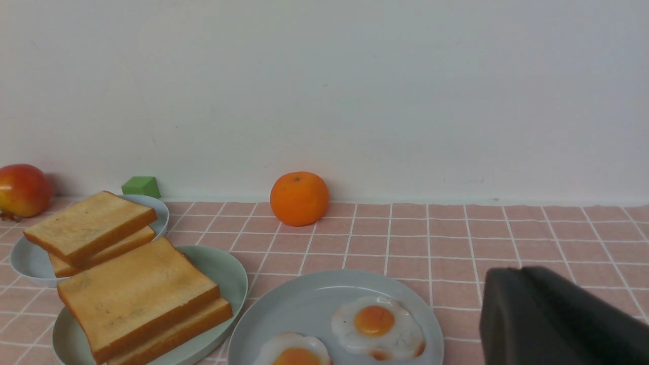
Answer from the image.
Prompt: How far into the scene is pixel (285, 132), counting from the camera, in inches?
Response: 24.0 inches.

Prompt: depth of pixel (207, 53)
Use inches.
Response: 22.4 inches.

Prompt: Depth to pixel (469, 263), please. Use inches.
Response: 20.1 inches.

